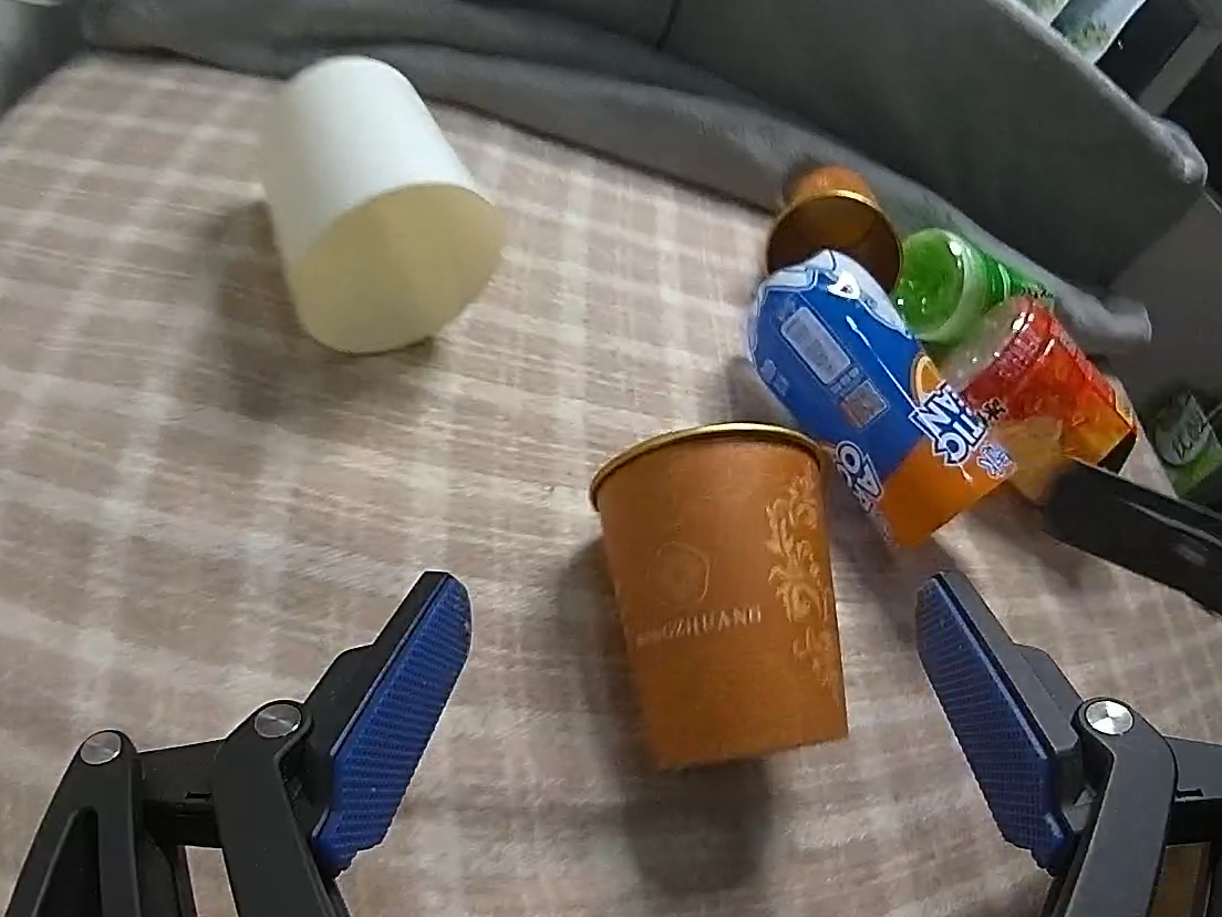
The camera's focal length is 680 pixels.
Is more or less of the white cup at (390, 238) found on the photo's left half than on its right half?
more
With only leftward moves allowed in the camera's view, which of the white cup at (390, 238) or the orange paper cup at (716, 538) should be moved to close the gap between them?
the orange paper cup
